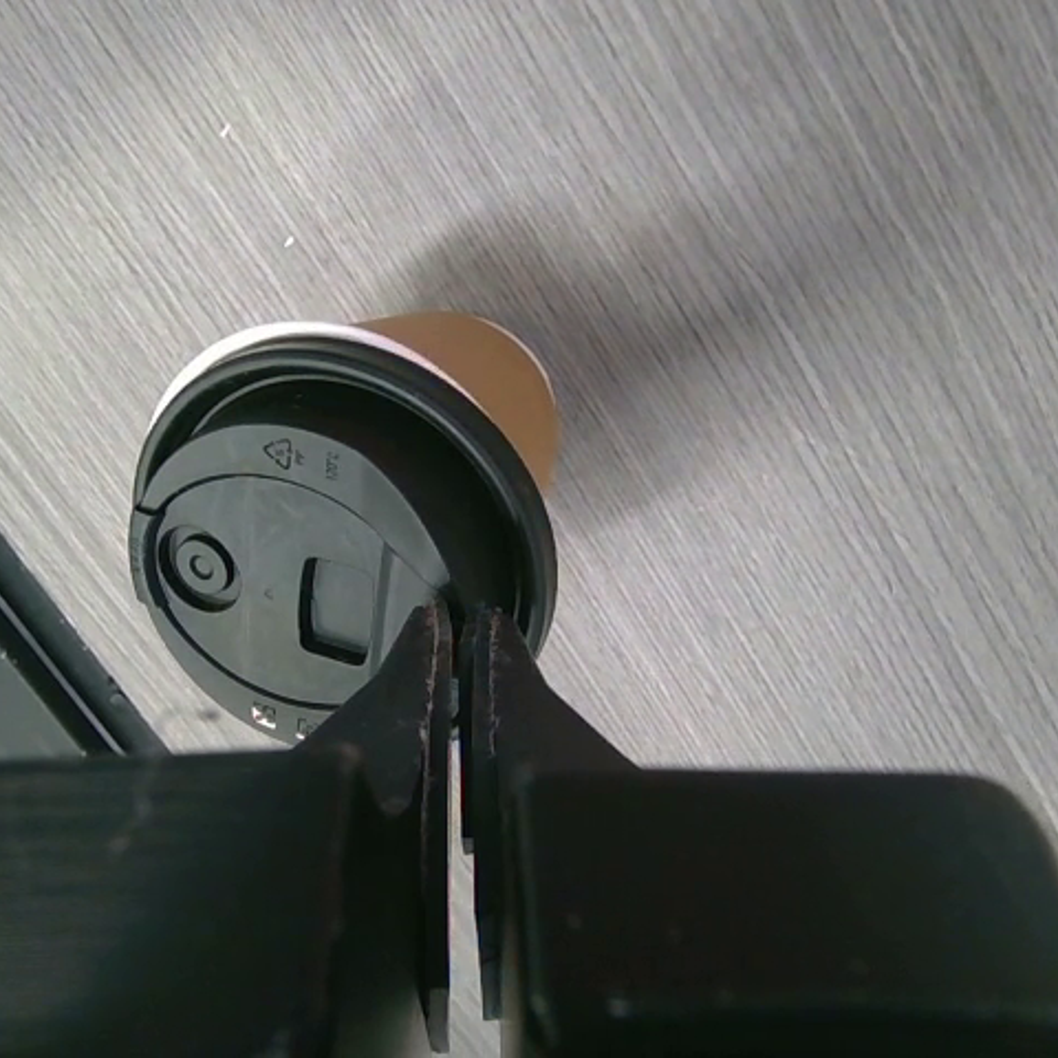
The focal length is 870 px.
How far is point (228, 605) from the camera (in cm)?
16.9
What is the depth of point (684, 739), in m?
0.287
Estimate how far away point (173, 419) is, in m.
0.165
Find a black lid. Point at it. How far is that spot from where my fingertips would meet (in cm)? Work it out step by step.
Where the fingertips would meet: at (469, 632), depth: about 14.9 cm
Black lid: at (322, 490), depth: about 15.0 cm
Forward = object depth - fingertip depth = 15.0 - 14.9 = 0.1 cm
Right of the fingertips: about -2.6 cm
Down from the fingertips: about -2.5 cm
Distance = sqrt(forward^2 + right^2 + down^2) = sqrt(0.1^2 + (-2.6)^2 + (-2.5)^2) = 3.6 cm
